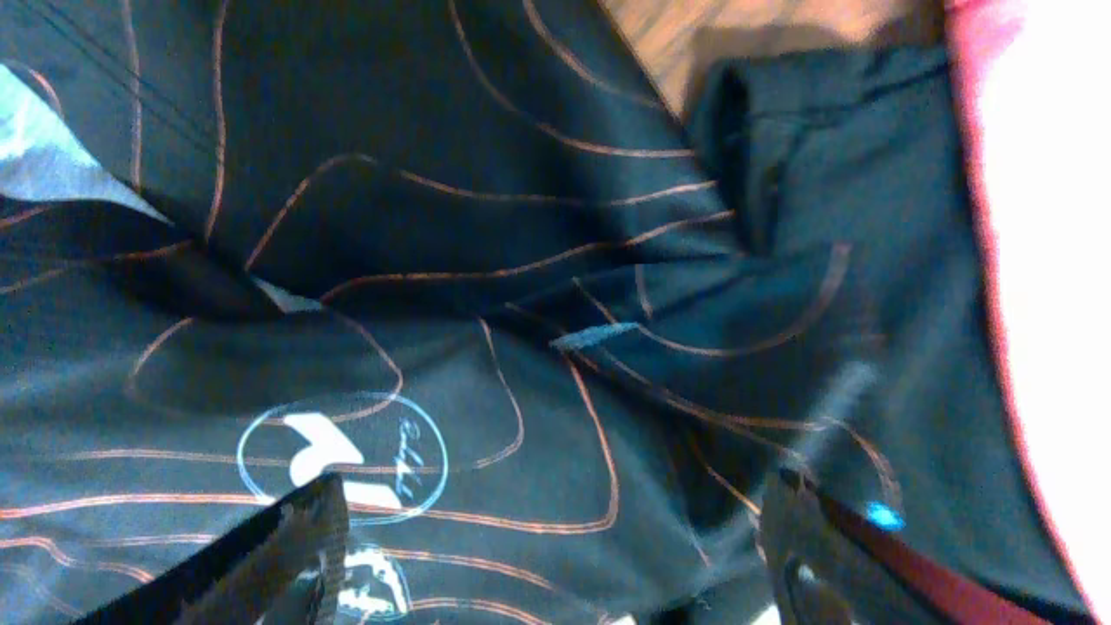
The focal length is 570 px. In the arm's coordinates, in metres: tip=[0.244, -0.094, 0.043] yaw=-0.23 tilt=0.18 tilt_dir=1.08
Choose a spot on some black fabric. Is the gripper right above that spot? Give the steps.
Black fabric: pixel (599, 327)
Where the gripper would land: (541, 394)
Offset right in the picture ≈ 0.014 m
Offset up in the picture ≈ 0.020 m
Picture right, in the arm's axes = (cos(yaw), sin(yaw)) = (cos(-0.23), sin(-0.23)) = (0.974, -0.228)
Picture up, in the arm's axes = (-sin(yaw), cos(yaw)) = (0.228, 0.974)
Move = offset right × picture right + offset up × picture up = 0.014 × (0.974, -0.228) + 0.020 × (0.228, 0.974) = (0.018, 0.016) m
New position = tip + move = (0.244, -0.094) + (0.018, 0.016) = (0.262, -0.078) m
Length of the move = √(0.018² + 0.016²) = 0.024 m
Lined up (within 0.02 m)? 0.024 ≥ 0.02, so no
